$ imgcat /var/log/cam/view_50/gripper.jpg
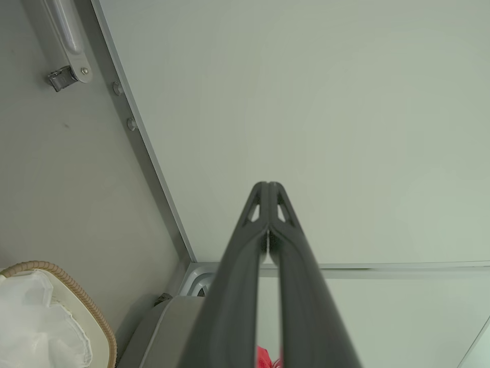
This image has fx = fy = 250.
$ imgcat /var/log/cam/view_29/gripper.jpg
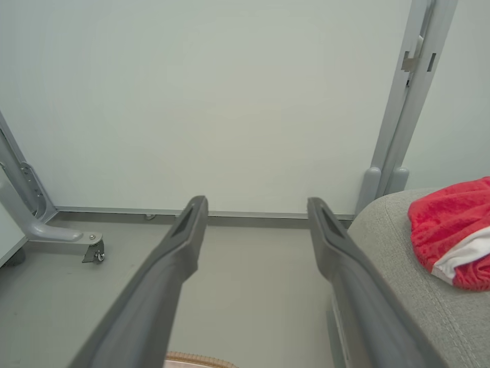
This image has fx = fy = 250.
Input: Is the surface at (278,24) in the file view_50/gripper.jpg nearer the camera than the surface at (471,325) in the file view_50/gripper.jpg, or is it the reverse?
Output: The surface at (278,24) in the file view_50/gripper.jpg is in front.
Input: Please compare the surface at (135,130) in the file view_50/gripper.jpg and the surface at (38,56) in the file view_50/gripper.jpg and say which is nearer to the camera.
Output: The surface at (38,56) in the file view_50/gripper.jpg is in front.
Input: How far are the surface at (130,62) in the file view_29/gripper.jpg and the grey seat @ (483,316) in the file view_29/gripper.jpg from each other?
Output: 63.5 centimeters
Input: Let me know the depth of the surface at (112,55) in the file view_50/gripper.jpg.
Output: 55.4 centimeters, roughly.
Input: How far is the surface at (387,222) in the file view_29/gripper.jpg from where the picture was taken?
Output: Around 31.9 centimeters.
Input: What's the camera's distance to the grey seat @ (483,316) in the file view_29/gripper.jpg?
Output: The depth is 19.3 centimeters.
